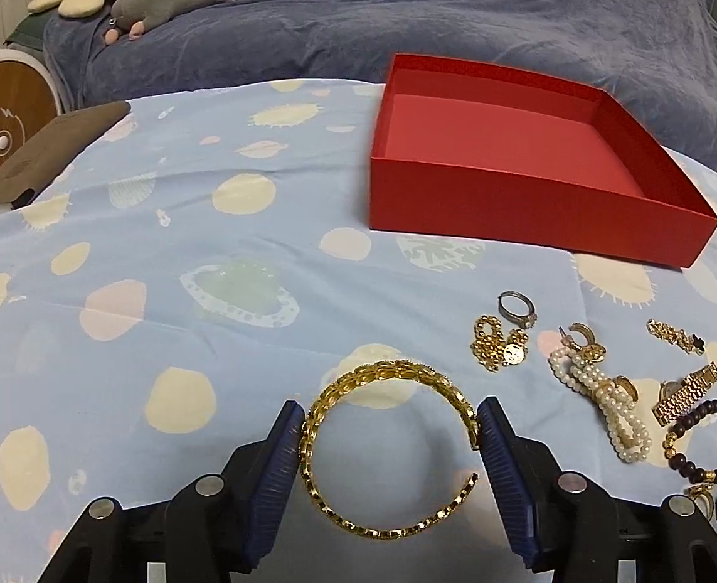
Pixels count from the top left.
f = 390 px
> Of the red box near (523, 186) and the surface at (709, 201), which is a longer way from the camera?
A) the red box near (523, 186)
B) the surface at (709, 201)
B)
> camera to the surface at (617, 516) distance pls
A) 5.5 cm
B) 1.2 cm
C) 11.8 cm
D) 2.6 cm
A)
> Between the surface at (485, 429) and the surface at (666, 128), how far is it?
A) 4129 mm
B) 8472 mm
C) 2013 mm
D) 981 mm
D)
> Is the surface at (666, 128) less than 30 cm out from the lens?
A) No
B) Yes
A)
